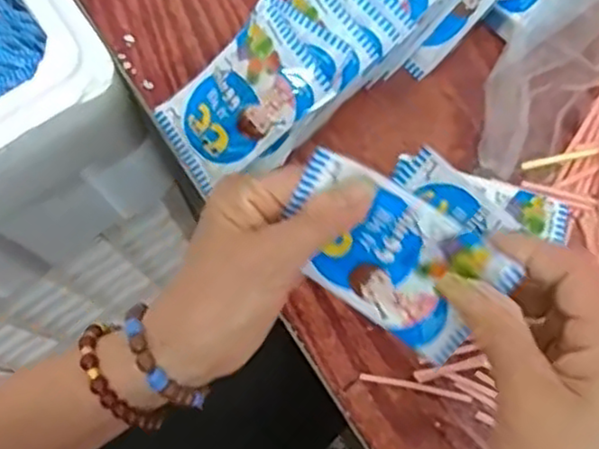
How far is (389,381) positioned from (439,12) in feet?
0.734

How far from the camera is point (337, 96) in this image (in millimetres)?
409

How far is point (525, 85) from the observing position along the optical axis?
42.4 cm

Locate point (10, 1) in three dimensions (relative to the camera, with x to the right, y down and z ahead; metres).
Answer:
(-0.234, -0.181, 0.561)

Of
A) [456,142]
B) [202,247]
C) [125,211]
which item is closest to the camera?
[202,247]

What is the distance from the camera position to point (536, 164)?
1.380 feet

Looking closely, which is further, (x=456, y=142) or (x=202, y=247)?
(x=456, y=142)

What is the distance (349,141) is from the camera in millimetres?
436

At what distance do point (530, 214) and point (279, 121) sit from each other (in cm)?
15.7

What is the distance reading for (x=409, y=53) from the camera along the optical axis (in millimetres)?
439

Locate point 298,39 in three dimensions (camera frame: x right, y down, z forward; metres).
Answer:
(-0.001, -0.107, 0.401)

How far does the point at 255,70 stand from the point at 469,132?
0.139 m

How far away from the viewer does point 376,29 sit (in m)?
0.405

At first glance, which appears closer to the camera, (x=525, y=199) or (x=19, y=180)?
(x=525, y=199)

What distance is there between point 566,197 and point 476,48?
11.2 cm

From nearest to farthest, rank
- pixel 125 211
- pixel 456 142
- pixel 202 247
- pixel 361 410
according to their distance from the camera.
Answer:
pixel 202 247, pixel 361 410, pixel 456 142, pixel 125 211

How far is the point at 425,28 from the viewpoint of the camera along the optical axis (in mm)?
429

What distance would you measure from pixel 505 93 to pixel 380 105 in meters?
0.076

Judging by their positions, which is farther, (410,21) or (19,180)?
(19,180)

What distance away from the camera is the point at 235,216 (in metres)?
0.311

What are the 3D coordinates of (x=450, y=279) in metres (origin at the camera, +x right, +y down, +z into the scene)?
(0.063, 0.023, 0.292)

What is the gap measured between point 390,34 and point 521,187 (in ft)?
0.395

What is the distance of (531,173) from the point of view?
0.423 meters
